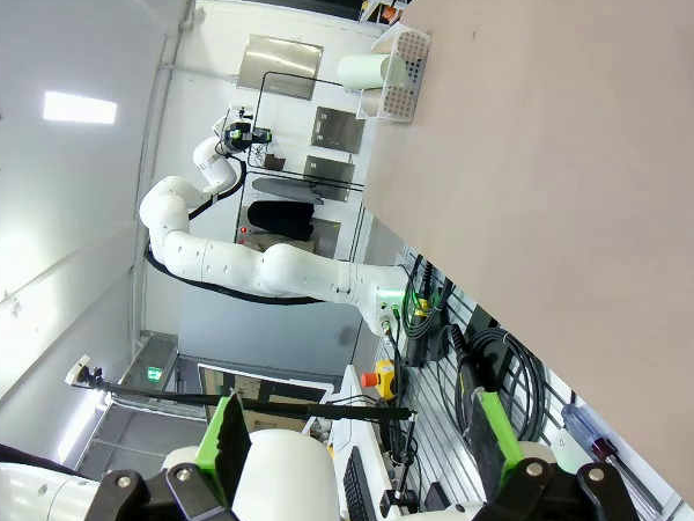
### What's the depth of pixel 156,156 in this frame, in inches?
154.6 in

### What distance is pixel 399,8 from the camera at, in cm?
275.1 cm

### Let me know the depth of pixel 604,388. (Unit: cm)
24.8 cm

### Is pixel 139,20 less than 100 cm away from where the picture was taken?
No

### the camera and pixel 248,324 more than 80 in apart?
Yes

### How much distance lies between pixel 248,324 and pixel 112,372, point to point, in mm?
1521 mm

